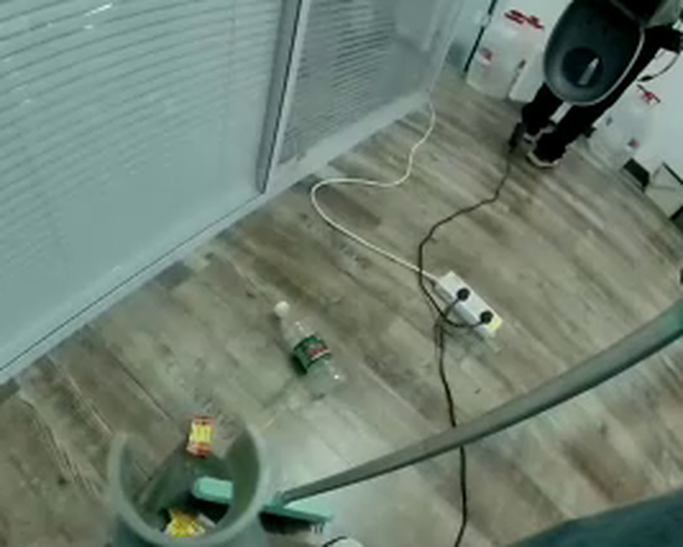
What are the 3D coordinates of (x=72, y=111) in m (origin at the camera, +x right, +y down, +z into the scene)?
(-0.363, -0.264, 0.469)

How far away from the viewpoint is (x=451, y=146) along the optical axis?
70.03 inches

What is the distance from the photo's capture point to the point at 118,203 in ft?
2.17

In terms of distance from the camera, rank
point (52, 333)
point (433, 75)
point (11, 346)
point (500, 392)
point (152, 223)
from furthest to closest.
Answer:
point (433, 75) > point (500, 392) > point (152, 223) > point (52, 333) > point (11, 346)

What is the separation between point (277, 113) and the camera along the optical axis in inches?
37.23

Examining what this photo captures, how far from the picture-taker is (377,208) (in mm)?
1294

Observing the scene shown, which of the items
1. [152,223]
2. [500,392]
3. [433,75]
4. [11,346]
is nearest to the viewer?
[11,346]

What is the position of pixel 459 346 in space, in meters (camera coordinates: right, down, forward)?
(0.304, 0.175, 1.044)

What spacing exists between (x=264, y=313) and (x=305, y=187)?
509 mm

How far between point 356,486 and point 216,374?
0.36m

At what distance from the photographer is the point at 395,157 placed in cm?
154.5

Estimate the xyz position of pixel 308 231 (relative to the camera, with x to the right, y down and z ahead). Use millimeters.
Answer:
(-89, -118, 1120)

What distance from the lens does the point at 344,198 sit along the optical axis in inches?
50.15

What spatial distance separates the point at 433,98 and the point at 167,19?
1.80m

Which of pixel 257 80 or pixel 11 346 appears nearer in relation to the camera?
pixel 11 346

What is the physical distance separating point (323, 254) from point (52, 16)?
820 millimetres

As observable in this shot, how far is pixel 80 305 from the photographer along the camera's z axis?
68.6 centimetres

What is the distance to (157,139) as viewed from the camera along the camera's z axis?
0.67 meters

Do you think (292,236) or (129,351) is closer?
(129,351)

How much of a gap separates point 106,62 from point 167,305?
0.52 meters

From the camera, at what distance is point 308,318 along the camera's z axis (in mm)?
924

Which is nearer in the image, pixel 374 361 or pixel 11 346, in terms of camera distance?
pixel 11 346

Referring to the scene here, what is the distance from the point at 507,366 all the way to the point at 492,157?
1.11 metres
